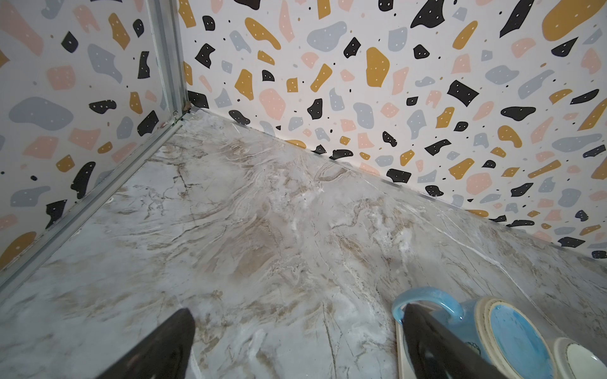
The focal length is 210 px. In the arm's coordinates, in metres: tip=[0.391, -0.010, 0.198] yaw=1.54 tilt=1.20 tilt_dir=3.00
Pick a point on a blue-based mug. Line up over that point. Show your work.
Blue-based mug: at (498, 332)
Going straight down, the gripper lands at: (252, 363)
Offset right in the image ~ 0.223 m
Offset up in the image ~ 0.019 m
Image right, in the arm's axes = (cos(yaw), sin(yaw)) = (cos(1.54), sin(1.54)) = (0.031, 1.000)
Image up, in the arm's axes = (-sin(yaw), cos(yaw)) = (-1.000, 0.031)
Move = offset right * image right + offset up * image up = 0.223 * (0.031, 1.000) + 0.019 * (-1.000, 0.031) = (-0.012, 0.224) m
Goal = tip + move = (0.391, -0.010) + (-0.012, 0.224) = (0.379, 0.214) m
Distance to move = sqrt((-0.012)**2 + 0.224**2) = 0.224 m
Lined up before the move (within 0.02 m)? 0.224 >= 0.02, so no
